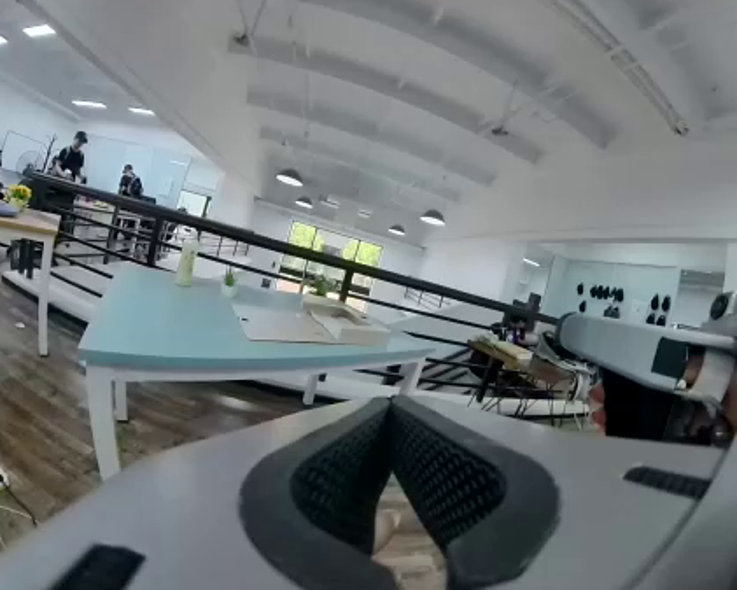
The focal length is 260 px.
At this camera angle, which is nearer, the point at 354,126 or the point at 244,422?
the point at 244,422

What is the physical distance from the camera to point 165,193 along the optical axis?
503.7 centimetres

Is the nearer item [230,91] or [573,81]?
[573,81]

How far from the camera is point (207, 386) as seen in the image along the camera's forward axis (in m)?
1.615

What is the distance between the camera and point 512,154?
4.214 metres

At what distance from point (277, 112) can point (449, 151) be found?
153.39 inches

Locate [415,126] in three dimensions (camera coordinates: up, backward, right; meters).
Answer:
(3.283, -4.510, 0.894)

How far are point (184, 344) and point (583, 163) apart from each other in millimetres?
5260

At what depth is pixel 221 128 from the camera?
4.338m

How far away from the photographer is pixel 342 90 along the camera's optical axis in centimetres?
392.5

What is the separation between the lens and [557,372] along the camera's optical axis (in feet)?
5.005

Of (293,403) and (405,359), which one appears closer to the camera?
(405,359)

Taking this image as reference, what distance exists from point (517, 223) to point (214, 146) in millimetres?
6226

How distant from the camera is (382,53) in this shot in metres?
2.830

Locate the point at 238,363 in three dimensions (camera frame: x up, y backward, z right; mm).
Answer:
(-168, -607, -312)

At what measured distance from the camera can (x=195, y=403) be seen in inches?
55.17

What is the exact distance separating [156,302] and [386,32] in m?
3.820
